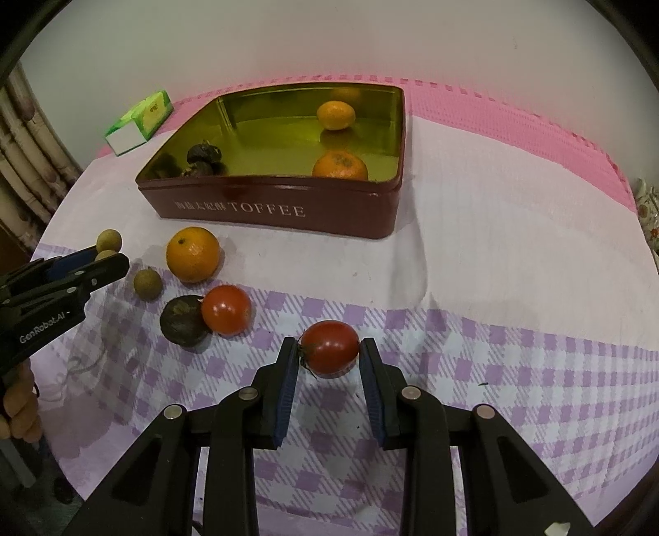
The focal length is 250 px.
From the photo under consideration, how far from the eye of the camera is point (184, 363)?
14.6 cm

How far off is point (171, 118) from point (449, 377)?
0.589 meters

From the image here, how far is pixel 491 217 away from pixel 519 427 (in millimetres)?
164

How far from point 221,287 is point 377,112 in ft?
0.806

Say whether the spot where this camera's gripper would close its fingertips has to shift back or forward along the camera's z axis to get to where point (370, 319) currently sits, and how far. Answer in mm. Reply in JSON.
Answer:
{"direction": "forward", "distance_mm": 21}

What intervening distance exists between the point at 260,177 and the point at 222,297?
0.251 ft

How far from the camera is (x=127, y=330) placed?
160 mm

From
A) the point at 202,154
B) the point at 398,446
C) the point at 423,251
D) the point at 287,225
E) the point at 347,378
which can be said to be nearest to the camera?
the point at 398,446

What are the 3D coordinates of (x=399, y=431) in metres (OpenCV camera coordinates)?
(0.021, 0.046, 0.065)

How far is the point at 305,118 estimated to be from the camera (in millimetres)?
266

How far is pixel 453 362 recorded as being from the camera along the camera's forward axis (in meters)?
0.124

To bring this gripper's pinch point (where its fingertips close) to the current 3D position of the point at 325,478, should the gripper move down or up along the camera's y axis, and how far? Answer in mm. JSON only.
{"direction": "down", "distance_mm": 74}

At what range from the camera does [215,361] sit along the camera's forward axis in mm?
146

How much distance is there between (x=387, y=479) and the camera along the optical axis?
10.3 centimetres

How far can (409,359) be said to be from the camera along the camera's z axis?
131 millimetres

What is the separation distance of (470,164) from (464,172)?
0.75 inches

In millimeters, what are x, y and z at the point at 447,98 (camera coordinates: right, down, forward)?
(179, -275, 280)

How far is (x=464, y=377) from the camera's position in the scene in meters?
0.123

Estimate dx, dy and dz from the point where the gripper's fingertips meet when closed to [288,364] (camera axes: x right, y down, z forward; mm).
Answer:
(-17, -3, -33)

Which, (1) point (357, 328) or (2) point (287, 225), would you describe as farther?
(2) point (287, 225)

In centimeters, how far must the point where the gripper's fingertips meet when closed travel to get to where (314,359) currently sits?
1.5

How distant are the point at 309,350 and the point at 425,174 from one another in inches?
7.16

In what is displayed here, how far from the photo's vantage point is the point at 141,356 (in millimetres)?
150

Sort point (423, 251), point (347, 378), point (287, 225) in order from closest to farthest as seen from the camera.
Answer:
point (347, 378)
point (423, 251)
point (287, 225)

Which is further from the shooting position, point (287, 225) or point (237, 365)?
point (287, 225)

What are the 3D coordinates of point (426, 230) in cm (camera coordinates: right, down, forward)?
(7.2, -3.7, 17.5)

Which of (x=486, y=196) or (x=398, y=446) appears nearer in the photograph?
(x=398, y=446)
